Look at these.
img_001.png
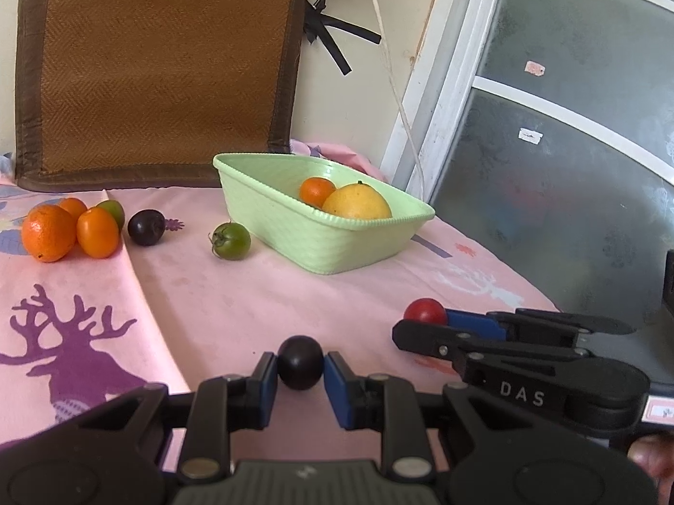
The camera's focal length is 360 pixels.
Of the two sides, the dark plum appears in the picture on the left.
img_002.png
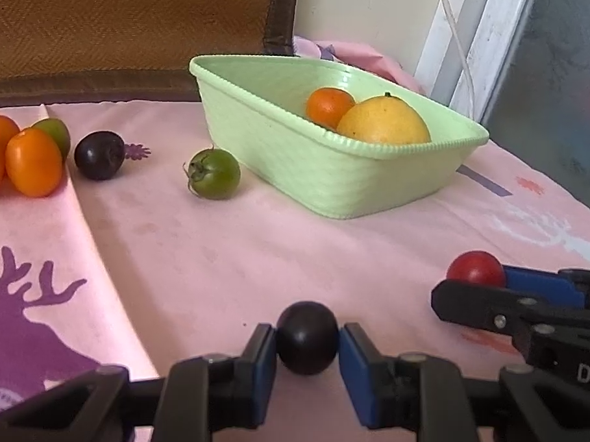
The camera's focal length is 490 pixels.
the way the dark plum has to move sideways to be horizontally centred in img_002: right.
